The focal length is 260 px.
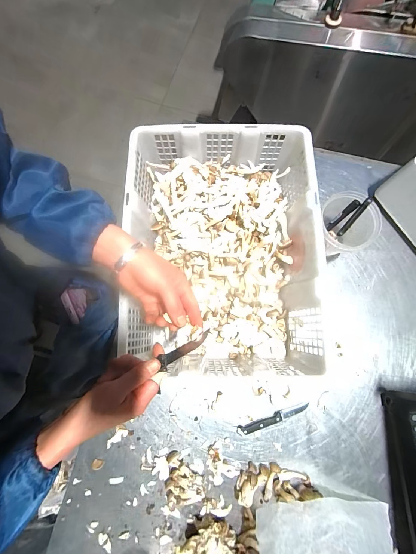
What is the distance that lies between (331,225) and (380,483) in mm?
575

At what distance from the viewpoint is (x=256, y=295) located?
0.58 metres

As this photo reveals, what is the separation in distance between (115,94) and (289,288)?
193.9cm

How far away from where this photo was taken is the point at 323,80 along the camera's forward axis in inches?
35.09

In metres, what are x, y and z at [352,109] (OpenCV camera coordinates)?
(0.541, -0.624, 0.973)

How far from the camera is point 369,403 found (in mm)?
579

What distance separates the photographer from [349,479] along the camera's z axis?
0.55m

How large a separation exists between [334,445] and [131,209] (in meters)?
0.65

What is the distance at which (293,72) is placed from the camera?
2.930 feet

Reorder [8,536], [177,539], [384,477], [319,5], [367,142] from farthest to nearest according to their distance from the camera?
[367,142] → [319,5] → [384,477] → [177,539] → [8,536]

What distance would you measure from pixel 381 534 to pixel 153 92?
2302 mm

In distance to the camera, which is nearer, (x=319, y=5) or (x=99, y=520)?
(x=99, y=520)

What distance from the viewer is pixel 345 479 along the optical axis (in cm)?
55.4

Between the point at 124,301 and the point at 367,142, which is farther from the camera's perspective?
the point at 367,142

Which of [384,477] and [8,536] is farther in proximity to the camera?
[384,477]

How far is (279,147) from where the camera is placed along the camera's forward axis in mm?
562

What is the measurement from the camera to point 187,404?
563 millimetres

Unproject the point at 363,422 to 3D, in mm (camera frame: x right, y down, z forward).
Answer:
(341, 319, 572)

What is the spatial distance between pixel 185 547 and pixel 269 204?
0.69 m

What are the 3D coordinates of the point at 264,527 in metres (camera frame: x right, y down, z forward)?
(0.098, 0.431, 0.449)

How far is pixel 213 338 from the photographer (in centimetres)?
58.6

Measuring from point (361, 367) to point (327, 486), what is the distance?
259 mm

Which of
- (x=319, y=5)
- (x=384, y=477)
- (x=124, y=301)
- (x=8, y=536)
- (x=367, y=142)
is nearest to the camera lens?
(x=8, y=536)
